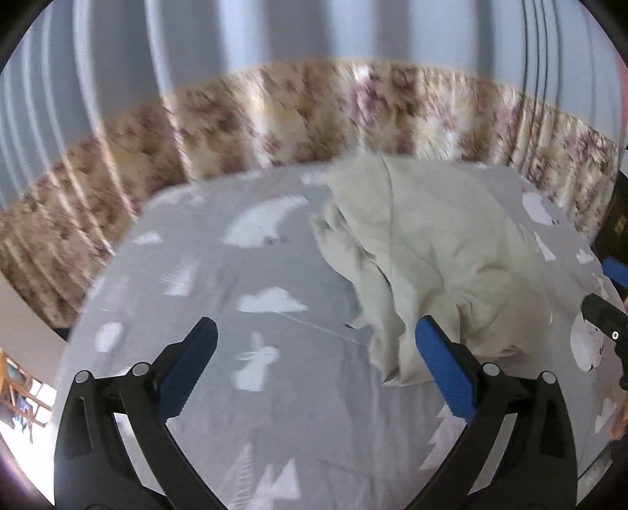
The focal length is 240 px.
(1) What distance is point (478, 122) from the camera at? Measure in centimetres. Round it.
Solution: 54
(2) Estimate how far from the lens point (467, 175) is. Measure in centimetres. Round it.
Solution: 24
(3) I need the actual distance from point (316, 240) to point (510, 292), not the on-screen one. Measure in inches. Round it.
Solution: 9
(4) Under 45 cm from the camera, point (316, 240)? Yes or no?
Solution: yes
